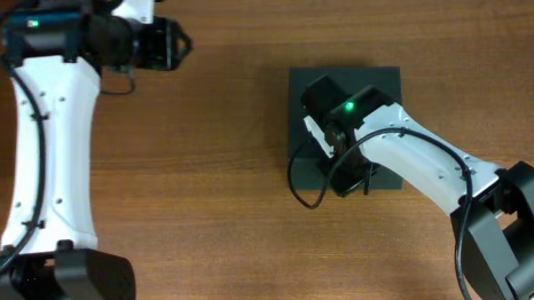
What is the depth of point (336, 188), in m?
0.79
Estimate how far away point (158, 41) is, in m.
0.65
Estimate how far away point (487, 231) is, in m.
0.47
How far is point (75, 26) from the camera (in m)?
0.49
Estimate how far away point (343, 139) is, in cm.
64.4
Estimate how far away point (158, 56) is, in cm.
65.3
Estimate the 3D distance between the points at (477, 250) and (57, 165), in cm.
37.6
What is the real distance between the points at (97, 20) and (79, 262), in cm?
24.2
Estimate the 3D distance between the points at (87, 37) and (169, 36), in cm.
15.2
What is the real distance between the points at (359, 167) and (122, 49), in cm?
35.5
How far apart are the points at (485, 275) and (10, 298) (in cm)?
41.6
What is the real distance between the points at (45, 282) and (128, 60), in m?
0.27
